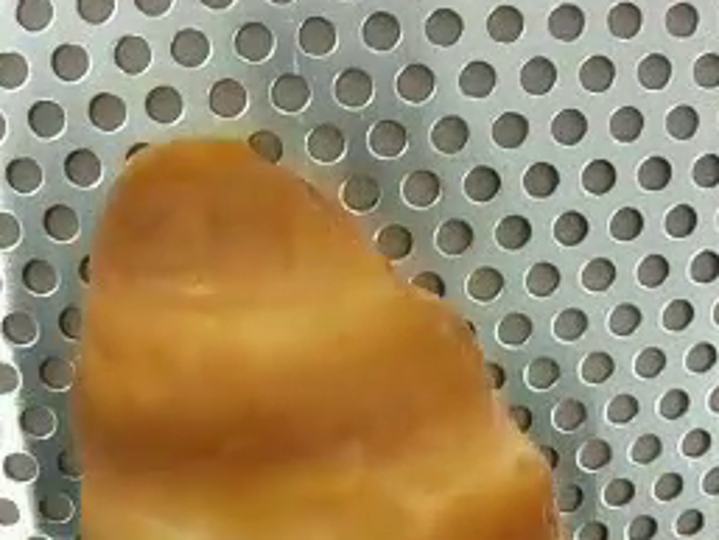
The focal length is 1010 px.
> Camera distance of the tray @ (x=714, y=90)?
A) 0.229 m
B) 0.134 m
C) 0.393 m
B) 0.134 m
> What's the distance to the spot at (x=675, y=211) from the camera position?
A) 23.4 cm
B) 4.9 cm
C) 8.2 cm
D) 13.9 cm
D) 13.9 cm
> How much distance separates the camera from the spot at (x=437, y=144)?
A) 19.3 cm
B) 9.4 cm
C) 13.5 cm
C) 13.5 cm
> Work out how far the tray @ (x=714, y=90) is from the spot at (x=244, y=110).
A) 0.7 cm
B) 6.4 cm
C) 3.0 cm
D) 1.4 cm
B) 6.4 cm
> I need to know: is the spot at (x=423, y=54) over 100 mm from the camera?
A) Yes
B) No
A) Yes
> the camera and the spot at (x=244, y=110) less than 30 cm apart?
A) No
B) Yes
B) Yes
